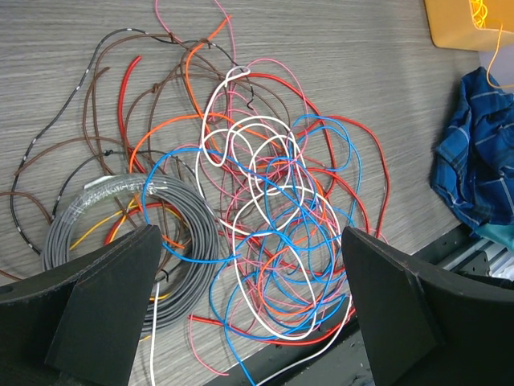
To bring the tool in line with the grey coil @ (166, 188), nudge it left.
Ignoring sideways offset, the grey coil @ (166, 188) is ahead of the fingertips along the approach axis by 2.8 inches.
